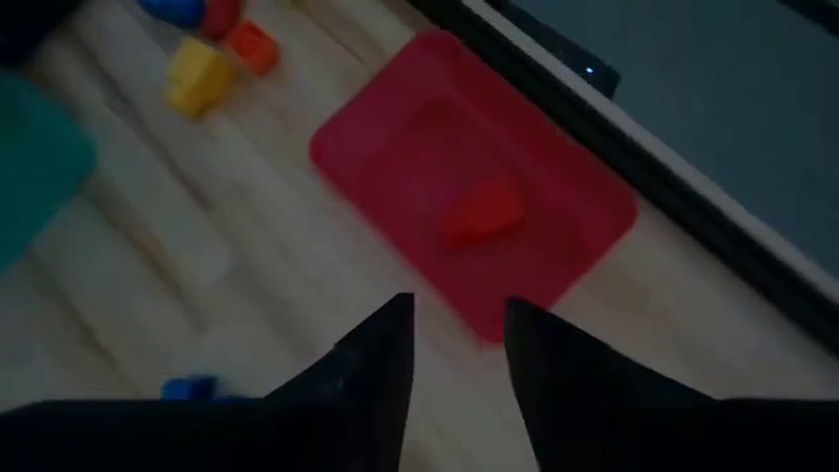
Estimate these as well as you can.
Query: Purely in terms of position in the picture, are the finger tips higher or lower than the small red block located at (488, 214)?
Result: lower
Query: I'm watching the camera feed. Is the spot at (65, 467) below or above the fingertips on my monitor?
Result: below
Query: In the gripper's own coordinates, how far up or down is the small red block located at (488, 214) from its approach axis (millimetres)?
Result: down: 30
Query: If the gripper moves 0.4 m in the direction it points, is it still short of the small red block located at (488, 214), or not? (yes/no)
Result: no
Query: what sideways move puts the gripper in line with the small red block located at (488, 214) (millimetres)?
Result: right: 33
